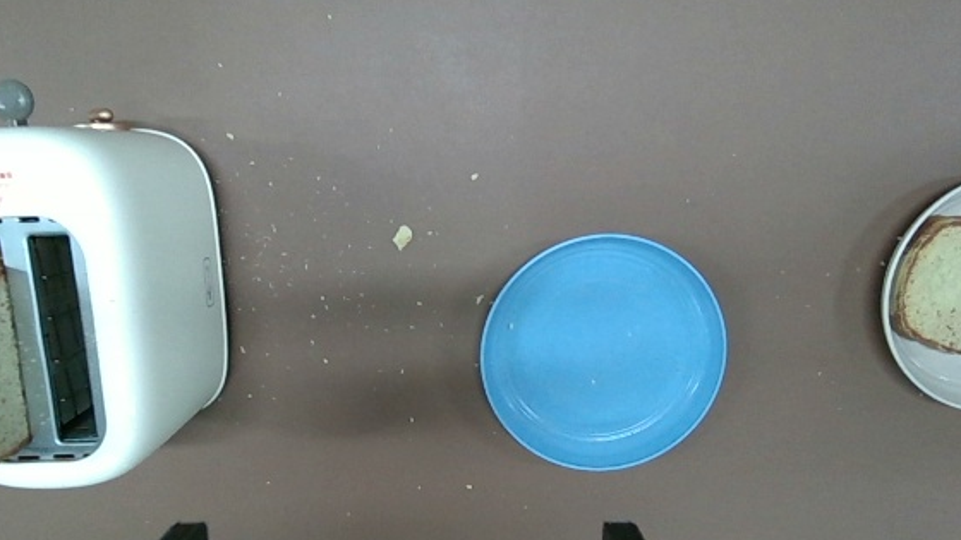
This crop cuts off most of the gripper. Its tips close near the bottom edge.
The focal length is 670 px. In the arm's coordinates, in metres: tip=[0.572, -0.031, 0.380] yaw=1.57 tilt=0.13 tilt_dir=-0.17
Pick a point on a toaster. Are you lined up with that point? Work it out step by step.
Toaster: pixel (95, 210)
Where the gripper would land: (447, 260)
Error right in the image ≈ -0.198 m
Error up in the image ≈ 0.061 m
Image right, in the arm's axes = (cos(yaw), sin(yaw)) = (cos(1.57), sin(1.57)) = (0.001, 1.000)
Image up, in the arm's axes = (-sin(yaw), cos(yaw)) = (-1.000, 0.001)
Move = error right × image right + error up × image up = -0.198 × (0.001, 1.000) + 0.061 × (-1.000, 0.001) = (-0.061, -0.198) m
Goal = tip + move = (0.572, -0.031) + (-0.061, -0.198) = (0.511, -0.229) m
Length of the move = √((-0.061)² + (-0.198)²) = 0.207 m
Lined up (within 0.02 m)? 0.207 ≥ 0.02, so no
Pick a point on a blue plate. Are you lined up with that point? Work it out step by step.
Blue plate: pixel (603, 359)
Where the gripper would land: (447, 260)
Error right in the image ≈ 0.128 m
Error up in the image ≈ -0.084 m
Image right, in the arm's axes = (cos(yaw), sin(yaw)) = (cos(1.57), sin(1.57)) = (0.001, 1.000)
Image up, in the arm's axes = (-sin(yaw), cos(yaw)) = (-1.000, 0.001)
Move = error right × image right + error up × image up = 0.128 × (0.001, 1.000) + (-0.084) × (-1.000, 0.001) = (0.084, 0.128) m
Goal = tip + move = (0.572, -0.031) + (0.084, 0.128) = (0.656, 0.097) m
Length of the move = √(0.084² + 0.128²) = 0.153 m
Lined up (within 0.02 m)? 0.153 ≥ 0.02, so no
